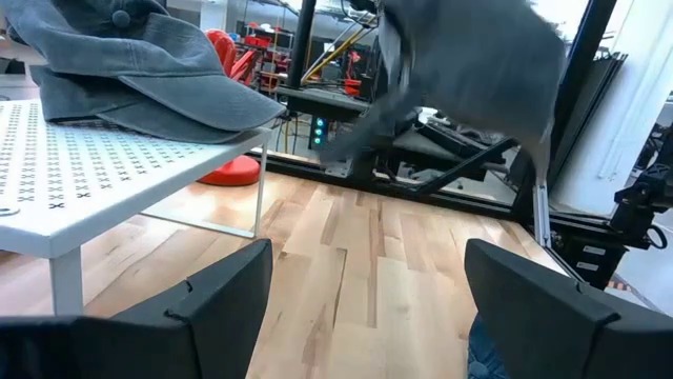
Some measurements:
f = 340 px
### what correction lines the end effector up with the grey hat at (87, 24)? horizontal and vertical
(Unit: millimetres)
248 mm left, 95 mm up.

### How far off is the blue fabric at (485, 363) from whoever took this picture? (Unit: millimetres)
305 mm.

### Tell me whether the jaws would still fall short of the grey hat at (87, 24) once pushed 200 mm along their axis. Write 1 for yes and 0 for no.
1

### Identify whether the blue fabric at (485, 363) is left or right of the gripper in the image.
Right.

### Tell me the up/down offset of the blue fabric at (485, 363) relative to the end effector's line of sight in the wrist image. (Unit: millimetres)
194 mm down.

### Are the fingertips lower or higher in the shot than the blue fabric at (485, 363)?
Higher.

